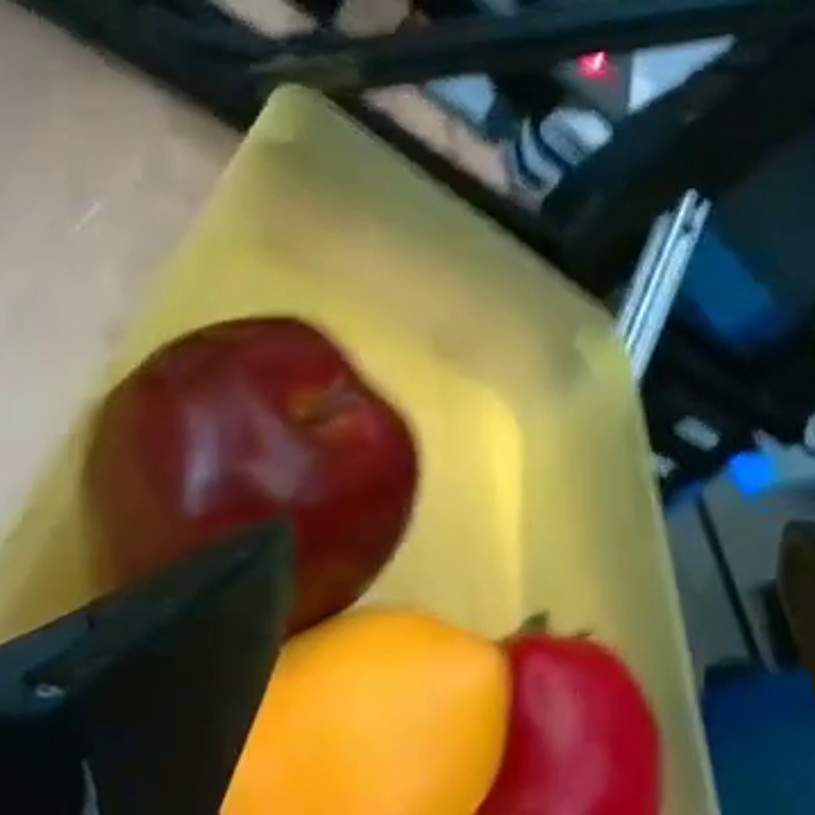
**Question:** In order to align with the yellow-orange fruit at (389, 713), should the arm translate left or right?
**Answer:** Left

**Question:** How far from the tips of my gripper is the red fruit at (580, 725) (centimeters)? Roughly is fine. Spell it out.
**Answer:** Nine centimetres

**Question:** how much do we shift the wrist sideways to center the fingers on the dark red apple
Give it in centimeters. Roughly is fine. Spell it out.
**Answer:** Six centimetres left

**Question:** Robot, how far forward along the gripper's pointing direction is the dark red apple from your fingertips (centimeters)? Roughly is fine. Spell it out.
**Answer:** Four centimetres

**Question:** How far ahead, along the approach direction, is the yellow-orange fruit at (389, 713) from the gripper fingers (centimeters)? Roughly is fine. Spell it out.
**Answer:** Two centimetres

